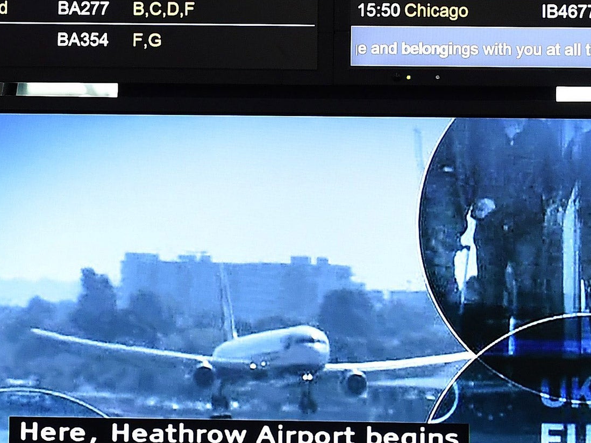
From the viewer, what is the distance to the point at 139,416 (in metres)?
2.08

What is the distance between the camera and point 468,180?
6.76ft

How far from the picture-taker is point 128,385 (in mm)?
2076

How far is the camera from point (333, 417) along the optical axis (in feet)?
6.77

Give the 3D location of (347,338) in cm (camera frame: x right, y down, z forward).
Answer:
(10, 22, 206)

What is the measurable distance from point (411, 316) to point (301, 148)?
0.38 meters

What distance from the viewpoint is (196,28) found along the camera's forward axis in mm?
2135

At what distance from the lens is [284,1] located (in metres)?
2.14

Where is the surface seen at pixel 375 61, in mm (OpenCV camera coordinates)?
(157, -316, 2131)

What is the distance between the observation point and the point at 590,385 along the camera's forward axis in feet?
6.70

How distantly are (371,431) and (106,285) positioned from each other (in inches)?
22.7

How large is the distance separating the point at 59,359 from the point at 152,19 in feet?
2.26

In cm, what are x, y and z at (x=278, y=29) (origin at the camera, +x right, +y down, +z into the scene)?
(-3, -38, 213)

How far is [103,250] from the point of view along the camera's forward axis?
2088 mm

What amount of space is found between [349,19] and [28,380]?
94 cm

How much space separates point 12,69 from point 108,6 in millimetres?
228

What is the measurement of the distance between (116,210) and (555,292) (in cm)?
85

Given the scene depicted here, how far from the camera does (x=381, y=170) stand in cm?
208
